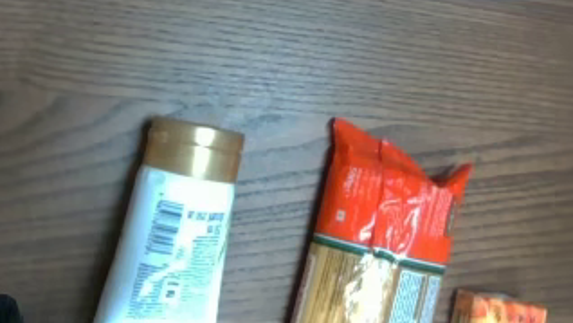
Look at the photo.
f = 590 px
Which is more close to camera, the spot at (348, 73) or the spot at (141, 248)?
The spot at (141, 248) is nearer the lens.

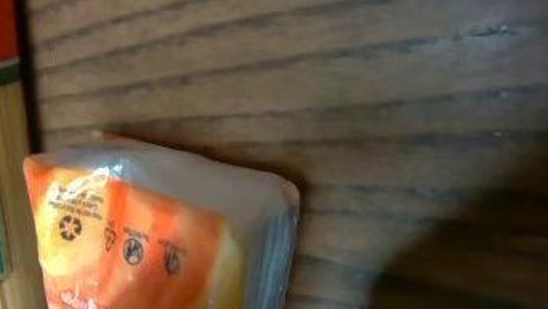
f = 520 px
Which is more close to camera, the spot at (404, 287) or the spot at (45, 109)?
The spot at (404, 287) is nearer the lens.

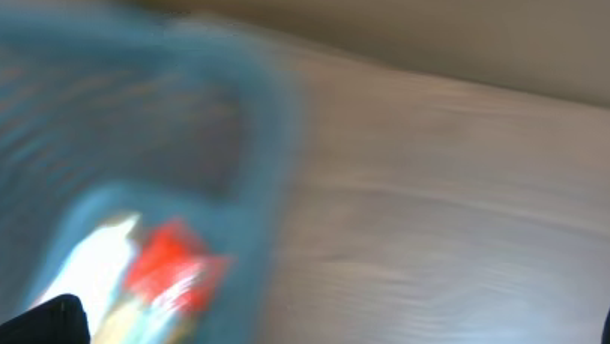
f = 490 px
Which is more close to camera, the spot at (72, 35) or the spot at (538, 126)?
The spot at (72, 35) is nearer the lens.

